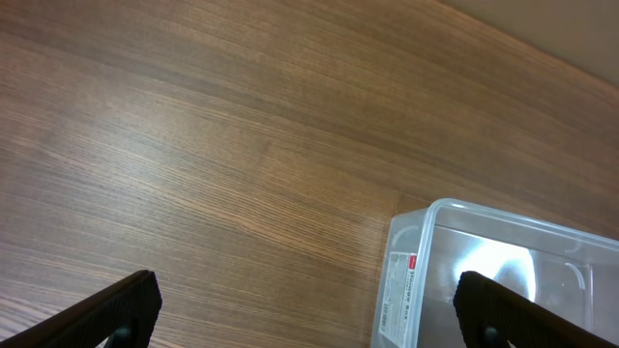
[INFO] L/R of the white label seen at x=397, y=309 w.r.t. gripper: right
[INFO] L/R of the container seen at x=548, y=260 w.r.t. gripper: right
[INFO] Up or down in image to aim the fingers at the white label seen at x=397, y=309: down
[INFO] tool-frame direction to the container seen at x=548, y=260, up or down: down
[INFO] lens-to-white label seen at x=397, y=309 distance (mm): 282
